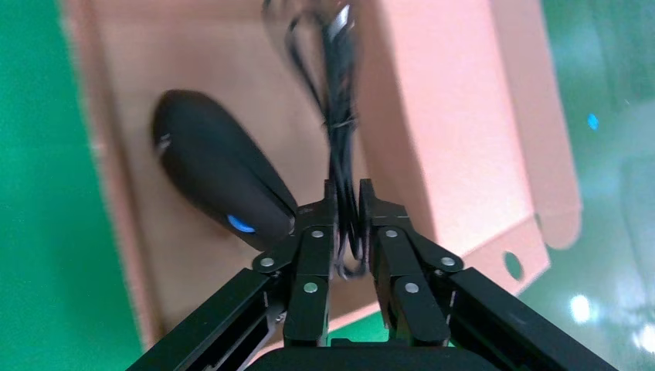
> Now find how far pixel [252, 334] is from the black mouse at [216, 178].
10.7 cm
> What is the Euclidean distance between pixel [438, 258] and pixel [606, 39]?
60.0 cm
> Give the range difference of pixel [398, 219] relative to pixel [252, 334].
3.4 cm
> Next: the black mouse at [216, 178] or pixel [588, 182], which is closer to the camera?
The black mouse at [216, 178]
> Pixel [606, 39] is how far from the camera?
49.7 cm
